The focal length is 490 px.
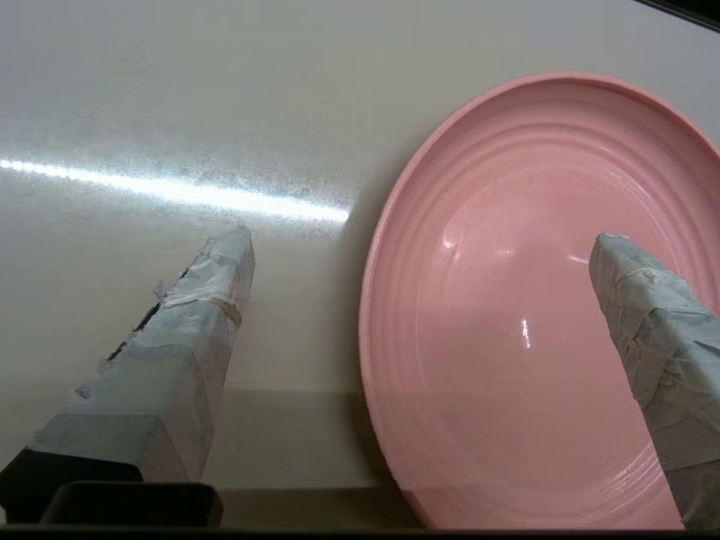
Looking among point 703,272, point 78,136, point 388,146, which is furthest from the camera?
point 703,272

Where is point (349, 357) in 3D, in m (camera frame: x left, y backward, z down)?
(0.003, -0.178, 0.032)

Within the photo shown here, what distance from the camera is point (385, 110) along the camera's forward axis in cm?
18.9

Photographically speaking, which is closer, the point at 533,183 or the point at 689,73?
the point at 533,183

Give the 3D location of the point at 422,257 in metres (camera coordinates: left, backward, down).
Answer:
(-0.023, -0.179, -0.005)

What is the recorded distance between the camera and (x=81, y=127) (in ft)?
0.52

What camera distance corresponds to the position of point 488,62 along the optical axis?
20.5cm

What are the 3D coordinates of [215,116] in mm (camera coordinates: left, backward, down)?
(49, -170, -52)

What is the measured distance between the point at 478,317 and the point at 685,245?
11.5 cm

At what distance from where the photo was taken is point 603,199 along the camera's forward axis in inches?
8.28

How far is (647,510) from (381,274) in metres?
0.15

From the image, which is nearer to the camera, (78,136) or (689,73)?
(78,136)

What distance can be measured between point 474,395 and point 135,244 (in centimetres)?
13.1

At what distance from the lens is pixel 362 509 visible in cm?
17.6

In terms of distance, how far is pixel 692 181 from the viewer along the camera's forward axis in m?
0.21

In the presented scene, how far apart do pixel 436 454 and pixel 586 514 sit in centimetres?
7.3

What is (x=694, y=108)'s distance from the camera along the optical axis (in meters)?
0.24

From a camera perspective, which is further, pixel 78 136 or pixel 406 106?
pixel 406 106

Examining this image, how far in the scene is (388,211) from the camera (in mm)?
153

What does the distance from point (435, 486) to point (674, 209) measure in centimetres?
16.6

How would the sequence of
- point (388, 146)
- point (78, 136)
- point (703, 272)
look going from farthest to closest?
point (703, 272) > point (388, 146) > point (78, 136)

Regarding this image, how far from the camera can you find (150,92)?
164 mm

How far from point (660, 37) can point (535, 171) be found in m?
0.12
